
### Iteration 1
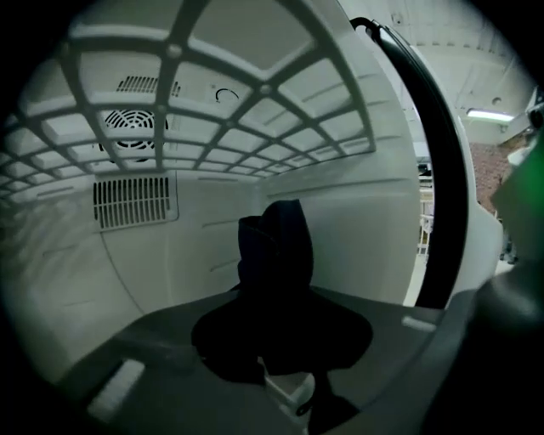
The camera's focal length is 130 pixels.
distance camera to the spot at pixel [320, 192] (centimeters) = 14

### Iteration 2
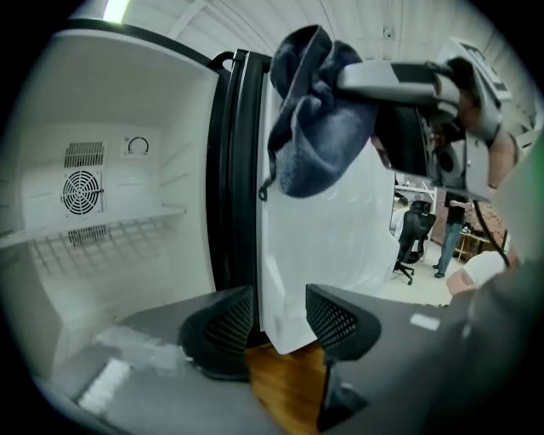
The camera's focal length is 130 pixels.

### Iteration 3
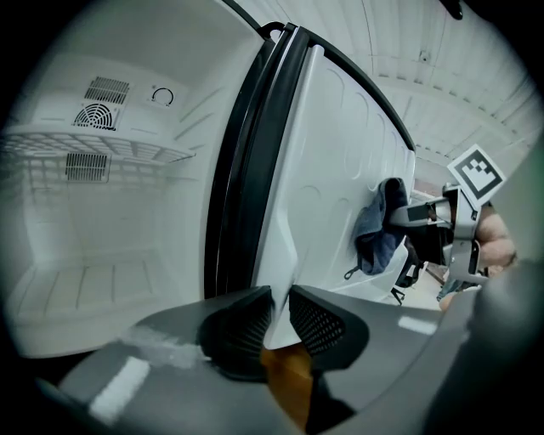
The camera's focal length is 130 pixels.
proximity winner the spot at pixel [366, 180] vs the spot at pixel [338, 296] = spot at pixel [338, 296]
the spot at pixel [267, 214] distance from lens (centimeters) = 12
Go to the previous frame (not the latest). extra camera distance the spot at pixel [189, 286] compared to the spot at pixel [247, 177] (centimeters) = 7
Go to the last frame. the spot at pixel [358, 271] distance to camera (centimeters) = 22

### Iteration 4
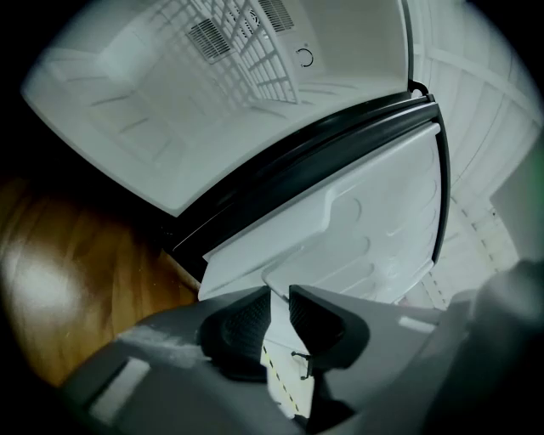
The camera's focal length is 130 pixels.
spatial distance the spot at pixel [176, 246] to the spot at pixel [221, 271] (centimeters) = 8
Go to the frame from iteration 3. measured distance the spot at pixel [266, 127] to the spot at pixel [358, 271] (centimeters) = 28
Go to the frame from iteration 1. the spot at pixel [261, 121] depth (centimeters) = 18
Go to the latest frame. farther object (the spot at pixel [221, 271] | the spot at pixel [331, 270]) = spot at pixel [331, 270]
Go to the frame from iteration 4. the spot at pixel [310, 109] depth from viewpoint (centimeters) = 12
